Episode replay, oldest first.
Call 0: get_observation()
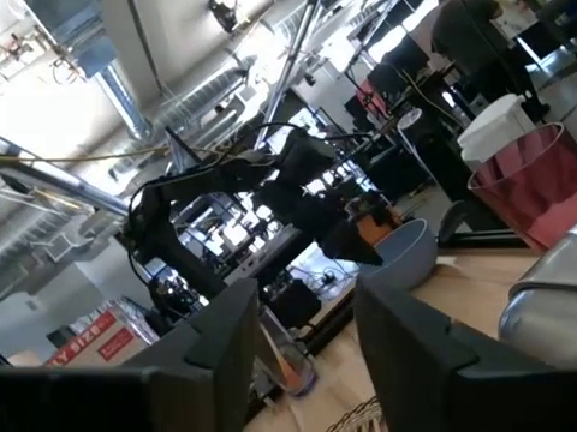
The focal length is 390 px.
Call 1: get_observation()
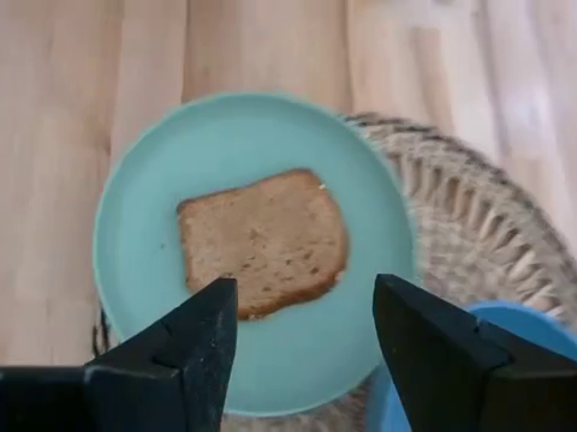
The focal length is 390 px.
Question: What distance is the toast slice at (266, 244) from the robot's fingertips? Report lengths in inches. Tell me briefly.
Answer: Roughly 5.3 inches.

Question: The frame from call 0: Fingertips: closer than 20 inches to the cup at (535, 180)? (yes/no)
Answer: yes

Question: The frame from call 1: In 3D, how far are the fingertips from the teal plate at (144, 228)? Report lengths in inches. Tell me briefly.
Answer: Approximately 5.8 inches.

